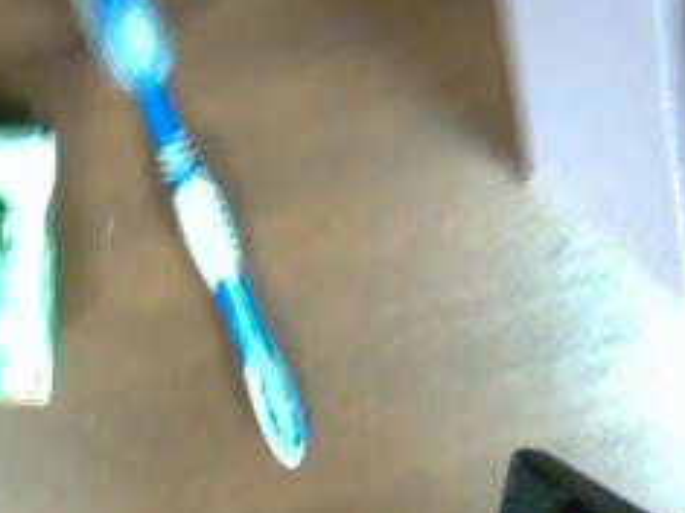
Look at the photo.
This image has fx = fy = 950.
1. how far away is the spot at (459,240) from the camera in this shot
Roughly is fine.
33 cm
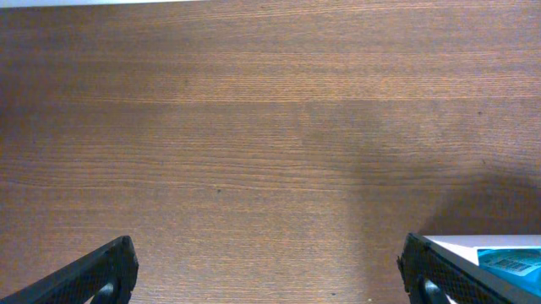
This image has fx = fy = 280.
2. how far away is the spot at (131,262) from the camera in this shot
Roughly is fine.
9 cm
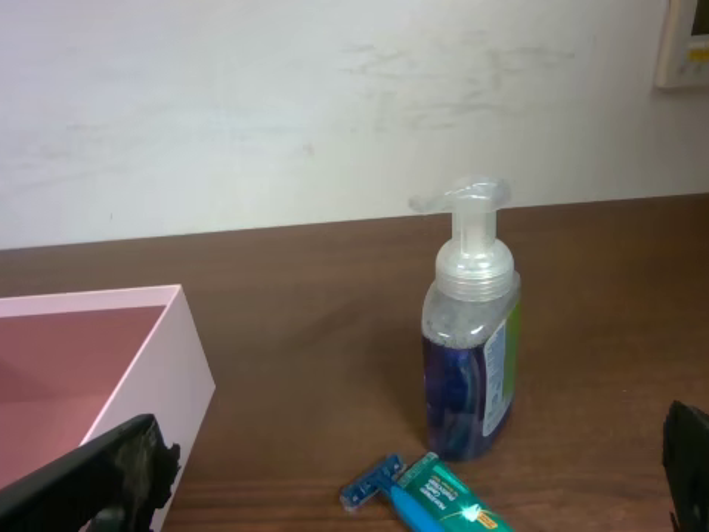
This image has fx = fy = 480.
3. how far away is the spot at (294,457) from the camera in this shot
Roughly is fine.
31 cm
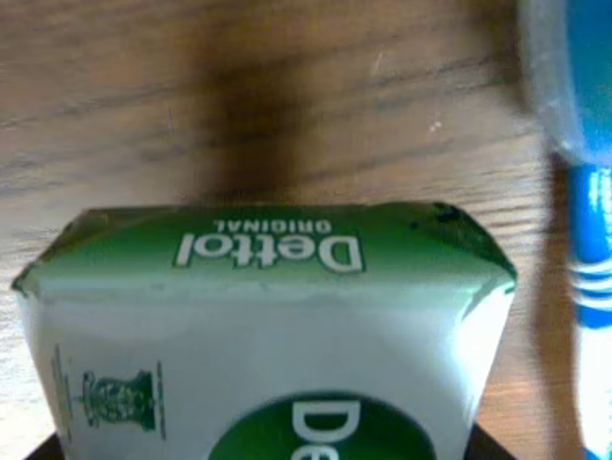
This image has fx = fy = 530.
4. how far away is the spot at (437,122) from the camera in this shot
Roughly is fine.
9 cm
